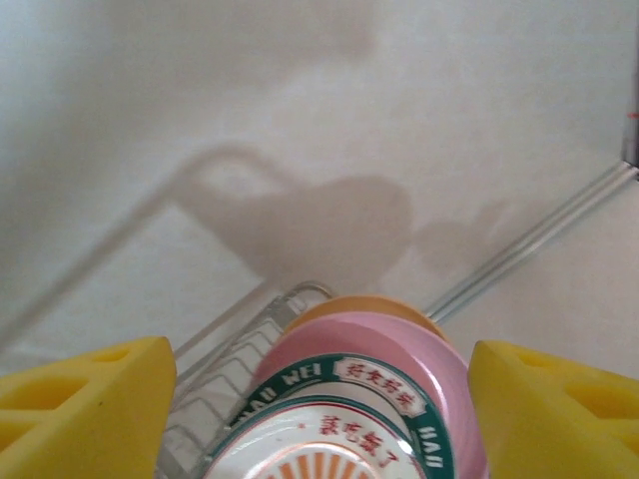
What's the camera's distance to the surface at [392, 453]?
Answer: 26.5 cm
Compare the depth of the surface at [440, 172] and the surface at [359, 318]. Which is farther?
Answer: the surface at [440, 172]
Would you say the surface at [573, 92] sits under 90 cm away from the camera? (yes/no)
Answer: yes
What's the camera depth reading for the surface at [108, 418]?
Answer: 6.8 cm
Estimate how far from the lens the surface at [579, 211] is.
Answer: 76.0 cm
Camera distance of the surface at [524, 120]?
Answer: 54.6 cm
